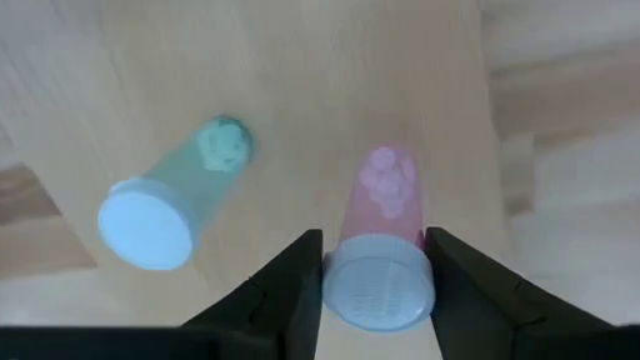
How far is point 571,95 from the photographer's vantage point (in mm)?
176

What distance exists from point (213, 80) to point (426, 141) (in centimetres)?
8.4

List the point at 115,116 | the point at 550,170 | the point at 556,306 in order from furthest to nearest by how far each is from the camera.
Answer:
1. the point at 550,170
2. the point at 115,116
3. the point at 556,306

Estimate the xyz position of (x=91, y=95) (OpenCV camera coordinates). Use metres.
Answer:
(-0.092, -0.034, 0.165)

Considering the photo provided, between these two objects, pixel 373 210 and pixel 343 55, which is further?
pixel 343 55

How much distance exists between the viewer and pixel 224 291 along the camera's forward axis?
0.207 m

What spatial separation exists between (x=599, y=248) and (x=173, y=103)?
224 mm

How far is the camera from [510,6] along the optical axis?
0.163m

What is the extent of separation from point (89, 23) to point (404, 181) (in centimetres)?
12.9

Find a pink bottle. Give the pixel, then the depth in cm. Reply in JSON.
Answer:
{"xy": [381, 250], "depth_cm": 8.7}

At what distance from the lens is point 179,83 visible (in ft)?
0.515

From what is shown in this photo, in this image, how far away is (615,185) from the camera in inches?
7.62

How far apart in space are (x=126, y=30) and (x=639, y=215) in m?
0.249

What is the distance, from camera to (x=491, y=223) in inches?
6.52

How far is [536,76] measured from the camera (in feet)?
0.572

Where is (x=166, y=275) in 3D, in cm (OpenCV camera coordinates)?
(-7.7, 4.8, 20.8)

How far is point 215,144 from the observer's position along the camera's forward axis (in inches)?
5.77

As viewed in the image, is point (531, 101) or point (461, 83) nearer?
point (461, 83)
